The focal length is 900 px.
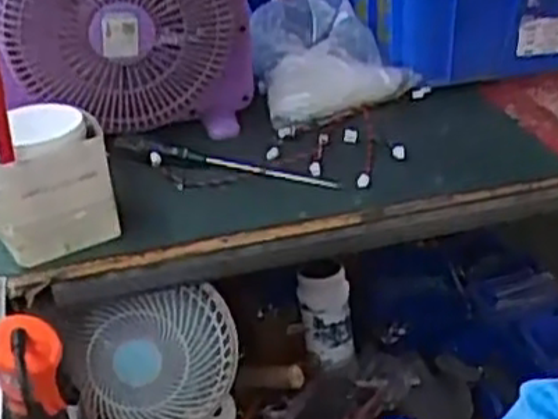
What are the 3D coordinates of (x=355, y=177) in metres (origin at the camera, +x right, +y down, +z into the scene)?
(0.082, -0.034, 0.963)

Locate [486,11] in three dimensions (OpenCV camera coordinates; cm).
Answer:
(26.0, -24.8, 111.5)

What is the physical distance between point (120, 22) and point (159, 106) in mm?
122

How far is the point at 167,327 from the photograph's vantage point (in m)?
0.971

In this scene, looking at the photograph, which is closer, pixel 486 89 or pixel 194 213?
pixel 194 213

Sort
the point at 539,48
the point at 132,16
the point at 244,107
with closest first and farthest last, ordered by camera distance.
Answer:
the point at 132,16
the point at 244,107
the point at 539,48

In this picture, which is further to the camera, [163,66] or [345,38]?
[345,38]

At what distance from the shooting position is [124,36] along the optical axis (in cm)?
91.2

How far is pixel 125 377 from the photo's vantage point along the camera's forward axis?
38.46 inches

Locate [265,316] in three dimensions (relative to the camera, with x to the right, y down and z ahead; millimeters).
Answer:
(-20, 154, 1297)

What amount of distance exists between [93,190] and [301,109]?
32.5cm

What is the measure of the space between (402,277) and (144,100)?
0.488m

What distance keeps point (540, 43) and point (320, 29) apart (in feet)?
1.017

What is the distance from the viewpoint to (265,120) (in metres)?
1.074

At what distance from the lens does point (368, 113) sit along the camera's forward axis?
3.468 feet

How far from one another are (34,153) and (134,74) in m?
0.198

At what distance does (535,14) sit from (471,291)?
395 mm

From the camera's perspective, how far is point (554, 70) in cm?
121.5

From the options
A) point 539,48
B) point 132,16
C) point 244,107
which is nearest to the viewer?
point 132,16

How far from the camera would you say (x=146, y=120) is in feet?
3.266

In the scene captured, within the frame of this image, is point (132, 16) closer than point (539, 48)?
Yes

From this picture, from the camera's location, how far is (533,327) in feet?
4.172

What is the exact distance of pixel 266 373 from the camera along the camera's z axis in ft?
3.663
